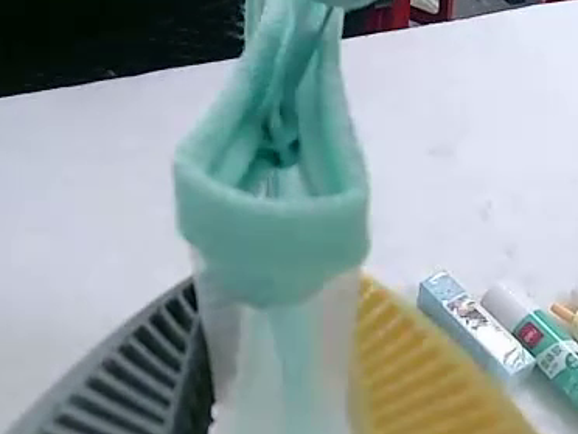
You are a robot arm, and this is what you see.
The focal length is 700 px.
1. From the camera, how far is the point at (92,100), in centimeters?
around 42 centimeters
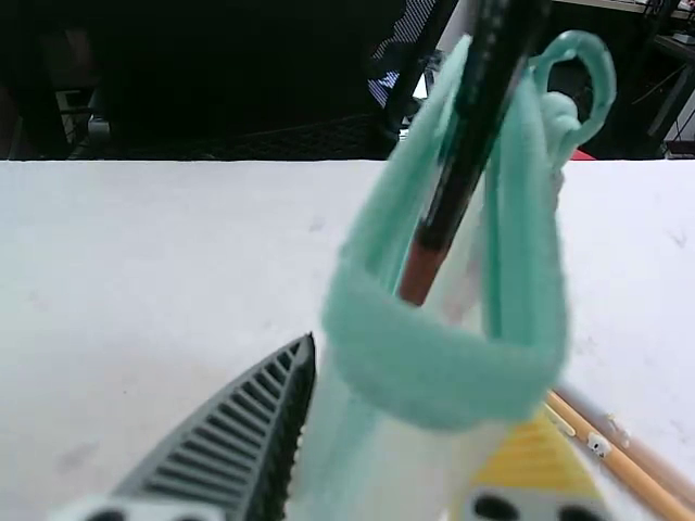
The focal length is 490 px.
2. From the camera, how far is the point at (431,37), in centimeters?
around 69 centimeters
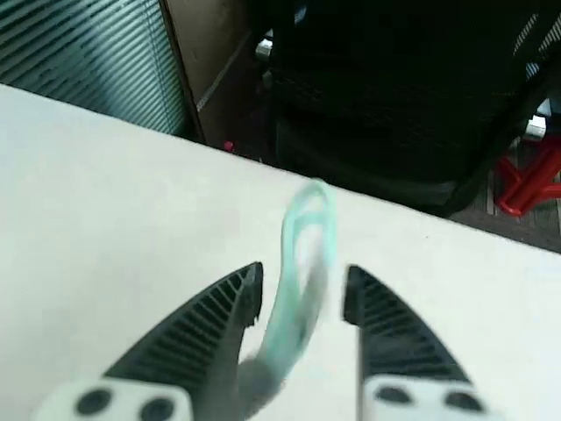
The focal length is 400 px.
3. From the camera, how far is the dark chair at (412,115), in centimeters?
around 57 centimeters
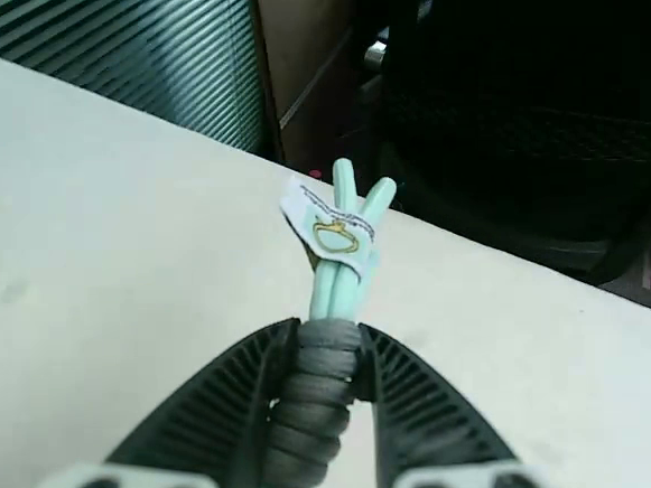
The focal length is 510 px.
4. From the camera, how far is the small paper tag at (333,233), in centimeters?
around 16 centimeters
